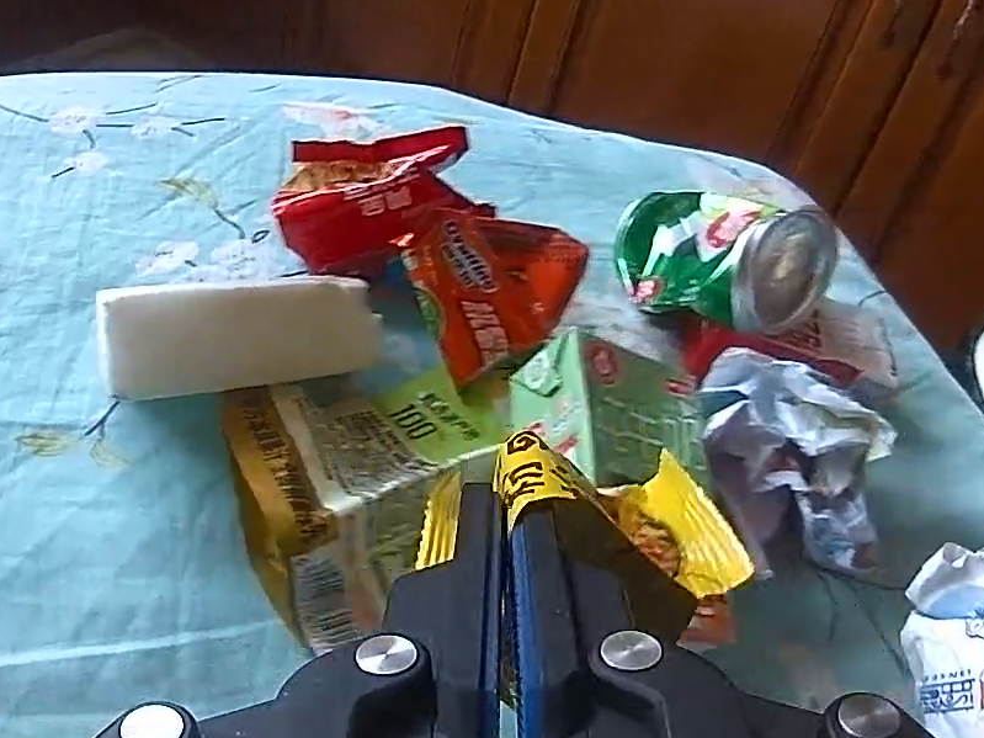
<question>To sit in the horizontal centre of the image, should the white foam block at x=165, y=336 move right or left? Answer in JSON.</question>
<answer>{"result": "right"}</answer>
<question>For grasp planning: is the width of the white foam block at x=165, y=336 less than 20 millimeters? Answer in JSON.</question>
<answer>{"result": false}</answer>
